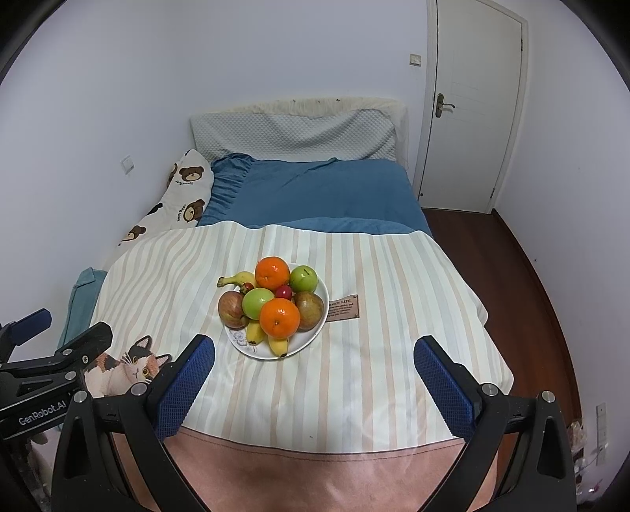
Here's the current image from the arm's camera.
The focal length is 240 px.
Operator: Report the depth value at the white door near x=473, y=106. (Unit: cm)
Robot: Roughly 117.5 cm.
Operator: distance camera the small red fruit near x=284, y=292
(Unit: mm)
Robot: Roughly 396 mm.
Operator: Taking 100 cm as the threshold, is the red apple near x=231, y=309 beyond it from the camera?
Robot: No.
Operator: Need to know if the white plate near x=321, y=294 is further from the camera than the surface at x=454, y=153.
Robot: No.
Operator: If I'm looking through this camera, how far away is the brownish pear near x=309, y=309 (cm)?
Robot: Roughly 38.4 cm.
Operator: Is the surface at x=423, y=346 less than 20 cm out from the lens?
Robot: Yes.
